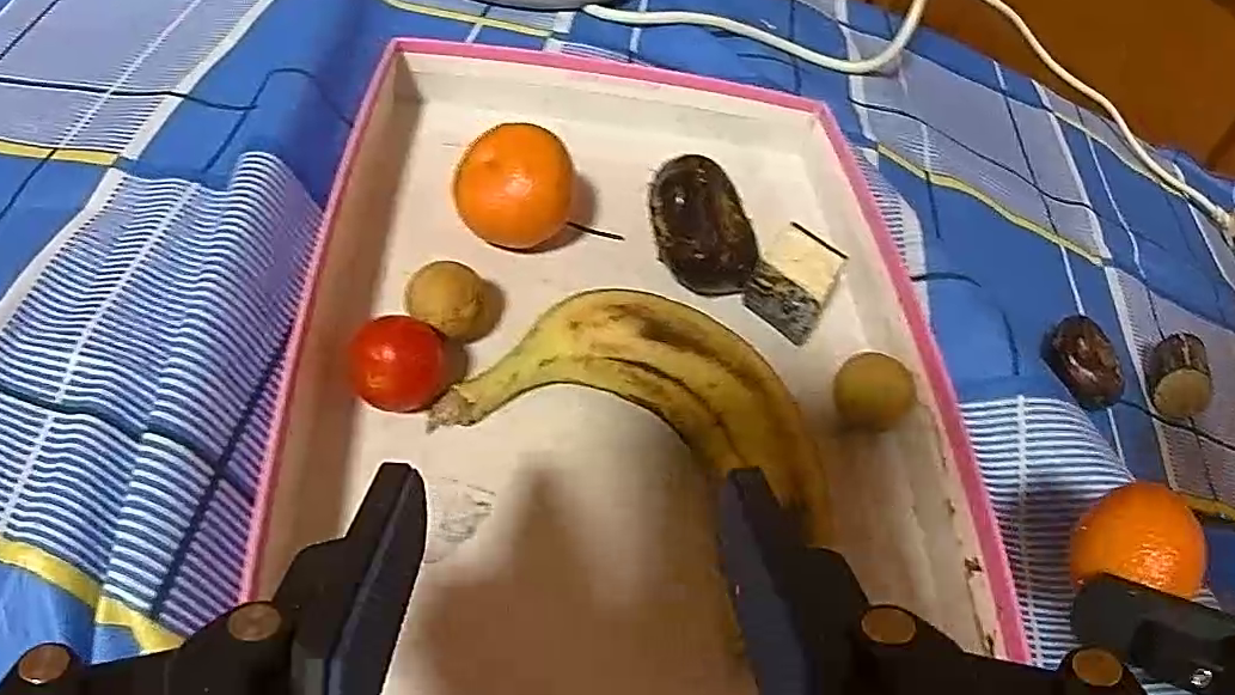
Suppose something hits the small red fruit @ (396, 358) on the side opposite the banana @ (655, 352). Does the small red fruit @ (396, 358) move left or right in the image? right
If a robot misplaced the small red fruit @ (396, 358) onto the dark fruit @ (702, 233)'s location, which direction in the image fixes it, left or right? left
